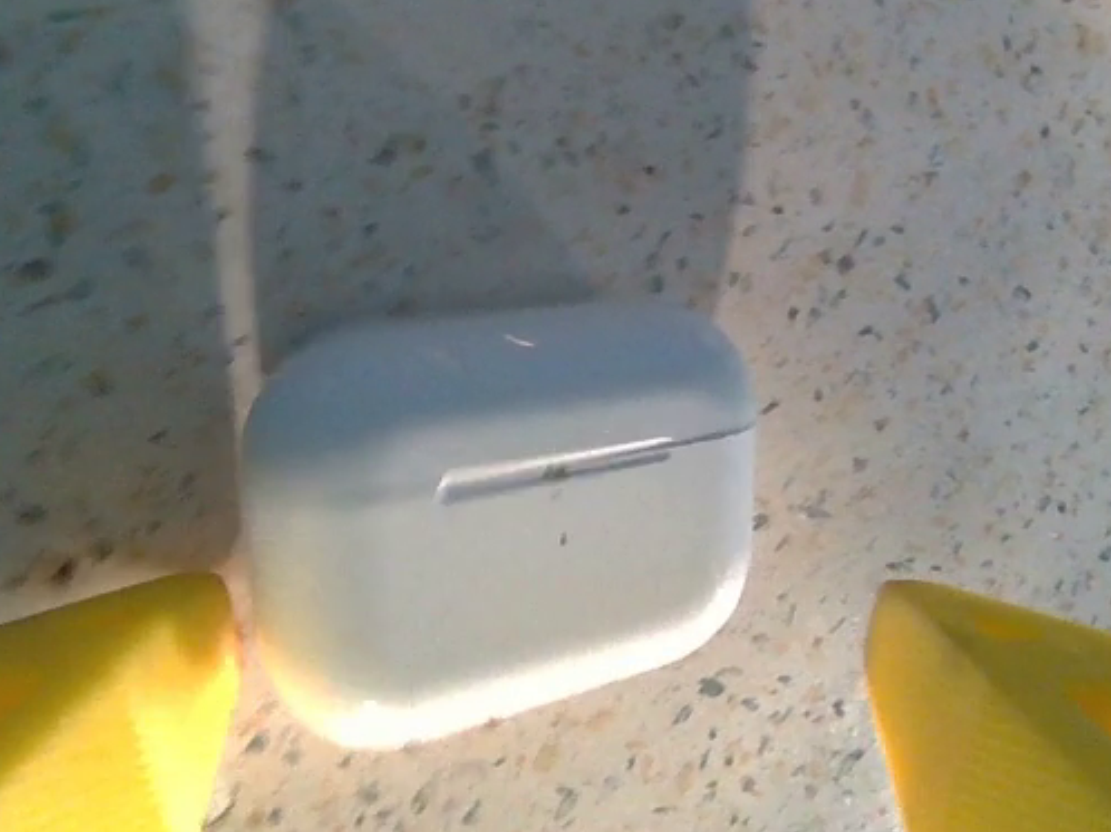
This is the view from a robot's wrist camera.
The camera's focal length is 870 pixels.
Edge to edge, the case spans six centimetres.
